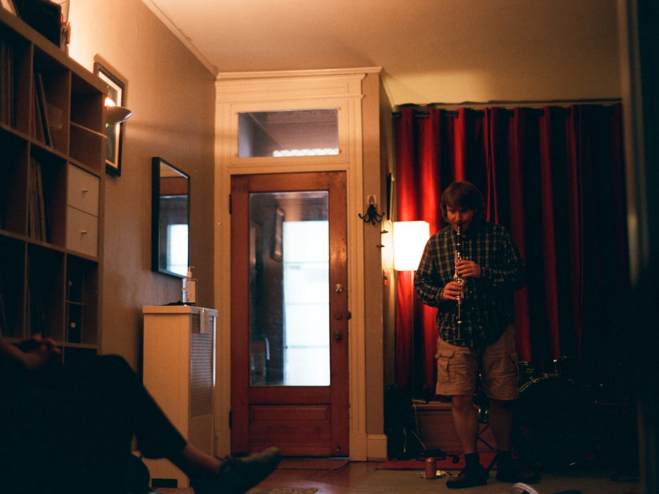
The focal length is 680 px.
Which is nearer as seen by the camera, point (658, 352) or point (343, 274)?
point (658, 352)

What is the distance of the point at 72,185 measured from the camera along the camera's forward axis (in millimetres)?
2445

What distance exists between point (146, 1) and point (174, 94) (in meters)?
0.61

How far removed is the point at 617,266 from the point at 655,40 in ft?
14.9

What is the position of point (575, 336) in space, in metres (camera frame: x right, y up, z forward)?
(1.94, -0.70, 5.35)

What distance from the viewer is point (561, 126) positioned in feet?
18.3

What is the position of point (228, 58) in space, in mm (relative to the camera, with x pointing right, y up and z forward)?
(-720, 1347, 4869)

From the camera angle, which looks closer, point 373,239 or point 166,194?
point 166,194

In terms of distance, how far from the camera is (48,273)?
235 cm

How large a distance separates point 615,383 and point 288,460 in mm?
2643

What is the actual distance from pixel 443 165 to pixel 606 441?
2.64 metres

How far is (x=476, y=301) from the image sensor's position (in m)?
3.44

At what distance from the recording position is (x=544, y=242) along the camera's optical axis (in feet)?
18.0

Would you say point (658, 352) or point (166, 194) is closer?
point (658, 352)

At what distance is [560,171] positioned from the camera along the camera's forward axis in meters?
5.53

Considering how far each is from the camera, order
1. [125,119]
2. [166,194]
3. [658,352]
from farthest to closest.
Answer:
[166,194] → [125,119] → [658,352]

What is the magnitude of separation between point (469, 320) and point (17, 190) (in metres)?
2.20

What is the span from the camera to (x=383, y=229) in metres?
5.05

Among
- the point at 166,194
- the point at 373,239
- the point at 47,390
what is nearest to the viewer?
the point at 47,390

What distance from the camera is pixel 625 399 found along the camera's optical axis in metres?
4.05

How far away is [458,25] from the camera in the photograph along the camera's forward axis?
435 centimetres

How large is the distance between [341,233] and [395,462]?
161 centimetres

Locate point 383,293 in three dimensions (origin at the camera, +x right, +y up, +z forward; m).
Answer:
(0.39, -0.34, 4.95)
